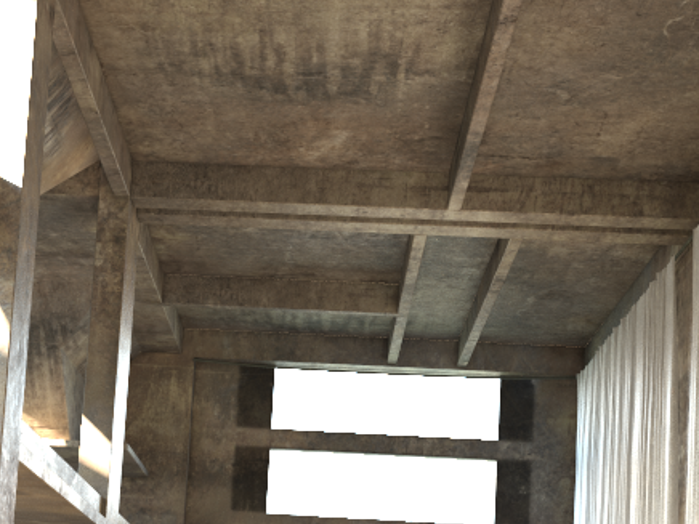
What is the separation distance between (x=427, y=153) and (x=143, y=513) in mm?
11658

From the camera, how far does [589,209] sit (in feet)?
68.0

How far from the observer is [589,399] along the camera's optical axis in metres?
27.7

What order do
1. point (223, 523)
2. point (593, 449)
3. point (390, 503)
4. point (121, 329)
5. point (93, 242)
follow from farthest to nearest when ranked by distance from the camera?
1. point (390, 503)
2. point (223, 523)
3. point (593, 449)
4. point (93, 242)
5. point (121, 329)

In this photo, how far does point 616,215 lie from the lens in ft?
67.9

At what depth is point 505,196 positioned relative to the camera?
20742 millimetres

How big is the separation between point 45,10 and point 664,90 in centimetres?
792

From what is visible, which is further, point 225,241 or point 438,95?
point 225,241

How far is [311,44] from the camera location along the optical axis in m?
17.2

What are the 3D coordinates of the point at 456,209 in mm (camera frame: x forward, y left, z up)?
(20623, -1484, 702)

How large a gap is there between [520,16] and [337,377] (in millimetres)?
43162

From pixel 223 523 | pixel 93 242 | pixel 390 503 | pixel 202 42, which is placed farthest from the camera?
pixel 390 503

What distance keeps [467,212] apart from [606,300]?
6.57 m

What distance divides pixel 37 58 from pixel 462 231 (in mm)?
9362

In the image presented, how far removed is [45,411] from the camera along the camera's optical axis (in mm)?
26155

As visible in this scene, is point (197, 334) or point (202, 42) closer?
point (202, 42)

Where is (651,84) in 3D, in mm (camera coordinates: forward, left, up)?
(17942, -3568, 2036)

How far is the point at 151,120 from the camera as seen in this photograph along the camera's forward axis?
19434mm

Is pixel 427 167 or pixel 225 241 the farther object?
pixel 225 241

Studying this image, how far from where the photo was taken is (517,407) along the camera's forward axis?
96.8ft

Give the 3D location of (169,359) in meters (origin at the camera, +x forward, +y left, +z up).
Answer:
(29.31, 3.73, -1.99)

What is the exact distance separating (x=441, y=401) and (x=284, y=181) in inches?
1521

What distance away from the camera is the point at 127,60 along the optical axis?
1773 cm
